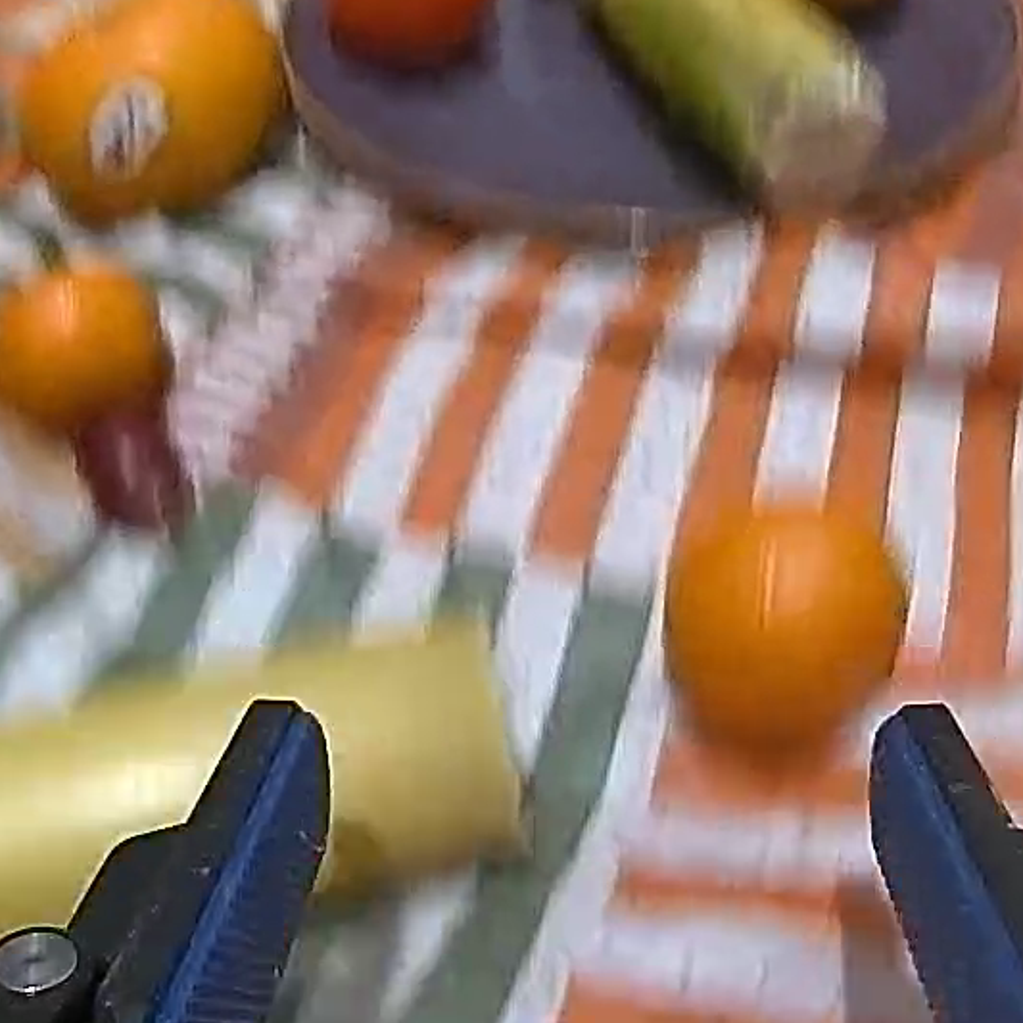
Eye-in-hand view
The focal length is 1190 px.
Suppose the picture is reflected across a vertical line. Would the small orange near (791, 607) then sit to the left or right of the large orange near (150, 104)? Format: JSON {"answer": "left"}
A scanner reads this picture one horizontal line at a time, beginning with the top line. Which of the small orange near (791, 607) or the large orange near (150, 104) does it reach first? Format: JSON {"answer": "the large orange"}
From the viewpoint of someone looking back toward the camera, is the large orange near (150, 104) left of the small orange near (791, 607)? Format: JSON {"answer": "no"}
